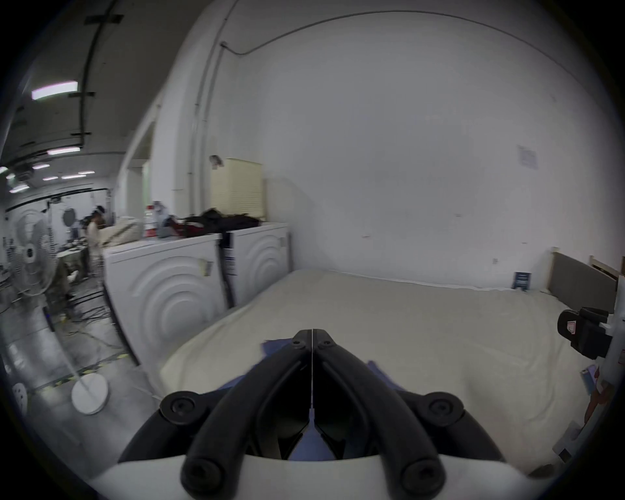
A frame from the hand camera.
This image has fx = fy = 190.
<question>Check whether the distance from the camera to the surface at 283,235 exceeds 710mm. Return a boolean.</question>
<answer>true</answer>
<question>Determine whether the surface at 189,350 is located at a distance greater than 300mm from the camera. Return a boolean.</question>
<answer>true</answer>
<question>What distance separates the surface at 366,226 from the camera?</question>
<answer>It's roughly 1283mm from the lens.</answer>
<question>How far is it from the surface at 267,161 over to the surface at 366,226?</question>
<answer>That's roughly 1070mm.</answer>
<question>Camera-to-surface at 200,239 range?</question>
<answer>761mm or so.</answer>
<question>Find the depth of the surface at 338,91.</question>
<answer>I'd say 1126mm.</answer>
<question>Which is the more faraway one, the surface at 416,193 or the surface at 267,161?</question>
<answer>The surface at 267,161, by depth.</answer>
